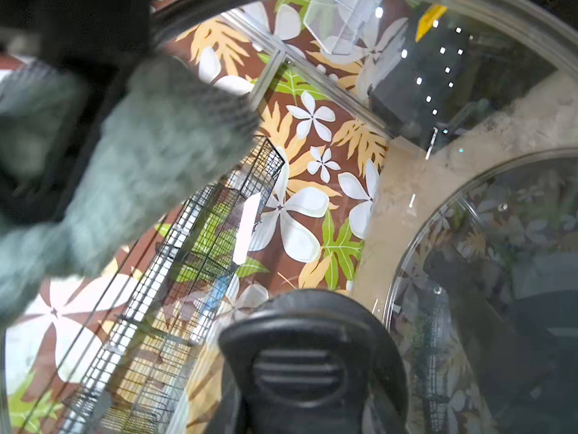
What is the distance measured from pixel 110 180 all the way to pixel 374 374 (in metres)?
0.09

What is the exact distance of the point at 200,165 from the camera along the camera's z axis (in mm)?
91

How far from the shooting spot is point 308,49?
827 mm

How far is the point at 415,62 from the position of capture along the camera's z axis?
20.26 inches

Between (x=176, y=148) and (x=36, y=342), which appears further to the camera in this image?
(x=36, y=342)

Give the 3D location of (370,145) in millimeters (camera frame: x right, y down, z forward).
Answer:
(242, -199, 901)

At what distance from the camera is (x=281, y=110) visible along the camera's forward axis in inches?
31.79

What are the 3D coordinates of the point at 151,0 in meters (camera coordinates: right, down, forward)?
(-0.033, -0.049, 0.075)

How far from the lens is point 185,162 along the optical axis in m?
0.09

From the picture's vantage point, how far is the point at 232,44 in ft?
2.64

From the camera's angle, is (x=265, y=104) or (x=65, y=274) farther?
(x=265, y=104)

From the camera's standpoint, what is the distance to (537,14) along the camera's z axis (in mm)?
106

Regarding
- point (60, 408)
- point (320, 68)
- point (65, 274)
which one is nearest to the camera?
point (65, 274)

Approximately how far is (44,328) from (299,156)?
1.920ft

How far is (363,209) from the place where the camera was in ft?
2.71

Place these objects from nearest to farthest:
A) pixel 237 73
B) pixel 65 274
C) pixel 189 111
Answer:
pixel 189 111
pixel 65 274
pixel 237 73

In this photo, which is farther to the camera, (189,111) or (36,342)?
(36,342)

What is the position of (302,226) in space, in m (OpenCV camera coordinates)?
(0.033, 0.020, 0.740)

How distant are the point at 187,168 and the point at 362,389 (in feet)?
0.23

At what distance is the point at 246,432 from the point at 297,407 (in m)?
0.02

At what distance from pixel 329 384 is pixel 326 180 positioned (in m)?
0.75

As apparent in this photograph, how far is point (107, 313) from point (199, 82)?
568mm

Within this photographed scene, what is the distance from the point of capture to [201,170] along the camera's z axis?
0.302ft
